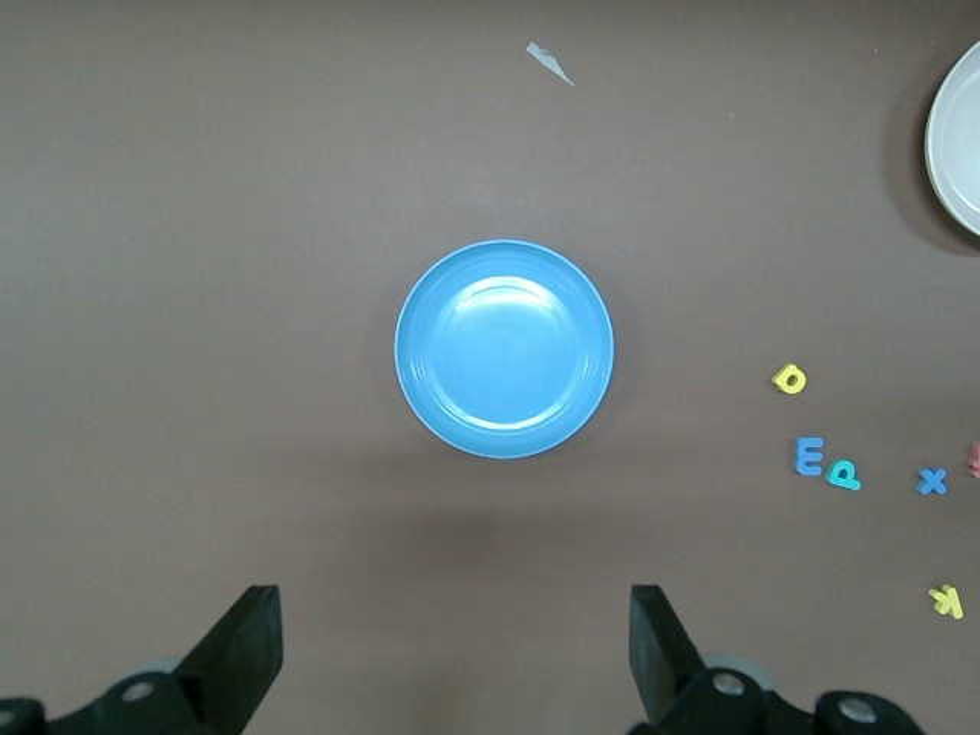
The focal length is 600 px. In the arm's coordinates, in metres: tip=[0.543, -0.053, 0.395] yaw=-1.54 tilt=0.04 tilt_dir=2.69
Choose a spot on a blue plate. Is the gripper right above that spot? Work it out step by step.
Blue plate: pixel (506, 329)
Going straight down, the gripper lands at: (492, 387)
Gap right in the image ≈ 0.014 m
Gap up in the image ≈ 0.054 m
Image right, in the arm's axes = (cos(yaw), sin(yaw)) = (cos(-1.54), sin(-1.54)) = (0.031, -1.000)
Image up, in the arm's axes = (-sin(yaw), cos(yaw)) = (1.000, 0.031)
Move = gap right × image right + gap up × image up = 0.014 × (0.031, -1.000) + 0.054 × (1.000, 0.031) = (0.054, -0.012) m
Goal = tip + move = (0.543, -0.053) + (0.054, -0.012) = (0.597, -0.065) m
Length of the move = √(0.054² + (-0.012)²) = 0.055 m
Lined up (within 0.02 m)? 0.055 ≥ 0.02, so no
